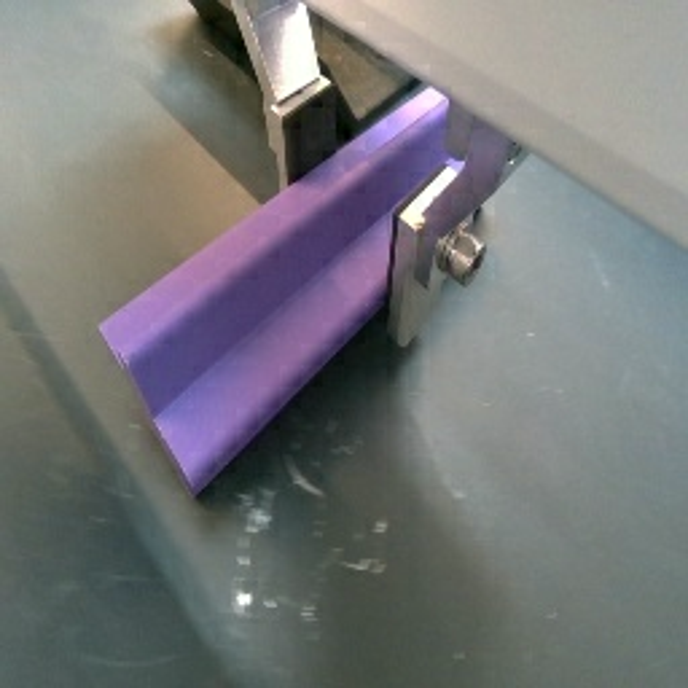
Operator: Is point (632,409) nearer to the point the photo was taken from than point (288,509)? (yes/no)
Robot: No.
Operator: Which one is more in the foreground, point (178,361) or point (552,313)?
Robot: Point (178,361).
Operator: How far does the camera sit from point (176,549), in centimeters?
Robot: 11.3 centimeters.
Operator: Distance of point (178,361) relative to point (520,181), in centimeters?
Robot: 16.3 centimeters.
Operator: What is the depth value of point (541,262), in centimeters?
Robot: 17.3 centimeters.
